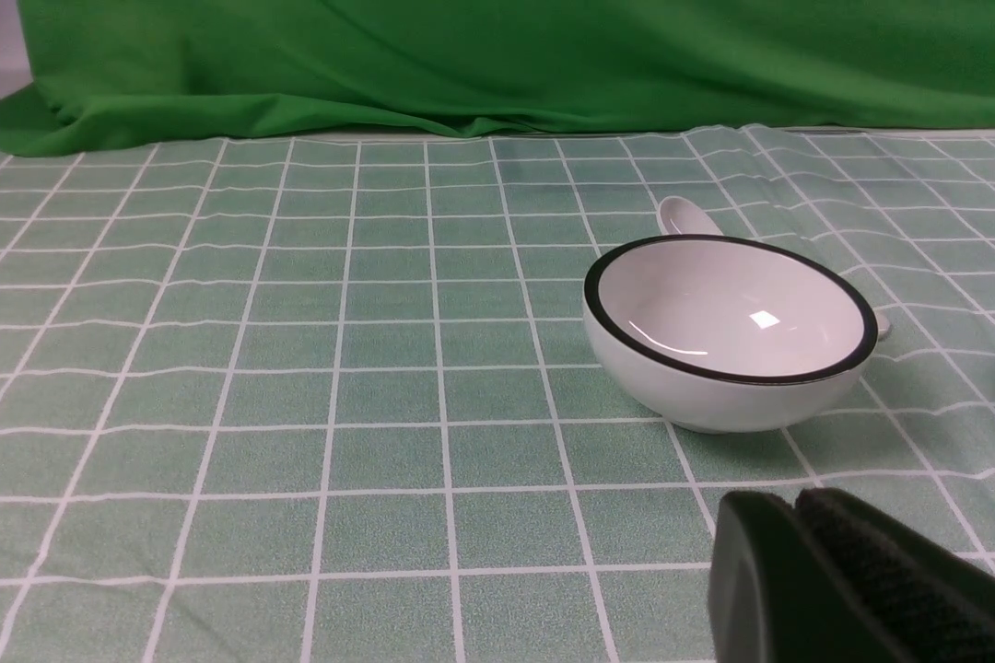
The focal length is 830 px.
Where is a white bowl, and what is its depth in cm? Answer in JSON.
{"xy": [731, 332], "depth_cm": 36.4}
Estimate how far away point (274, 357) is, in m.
0.386
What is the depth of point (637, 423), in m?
0.354
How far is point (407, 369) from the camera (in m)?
0.381
